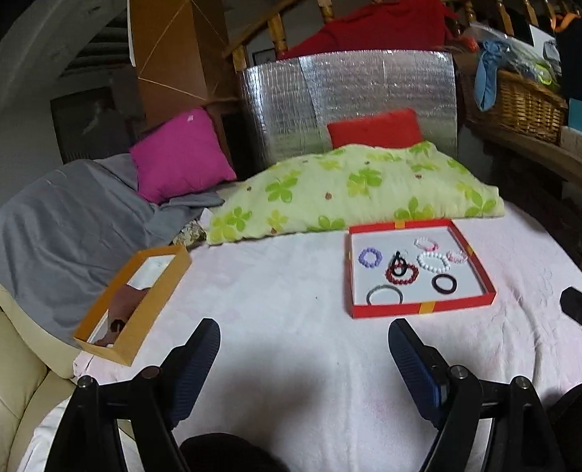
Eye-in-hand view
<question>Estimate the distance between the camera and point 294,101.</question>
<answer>Around 41.5 in</answer>
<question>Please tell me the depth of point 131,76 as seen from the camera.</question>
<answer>Around 130.5 in</answer>
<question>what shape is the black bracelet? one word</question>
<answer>round</answer>
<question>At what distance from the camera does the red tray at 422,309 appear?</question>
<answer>Around 13.8 in</answer>
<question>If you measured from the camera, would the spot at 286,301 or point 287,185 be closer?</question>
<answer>The spot at 286,301</answer>
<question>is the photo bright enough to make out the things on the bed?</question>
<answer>yes, the bed is well lit and the things on it are easy to see.</answer>
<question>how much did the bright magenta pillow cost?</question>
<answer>i can't tell its price from a photo.</answer>
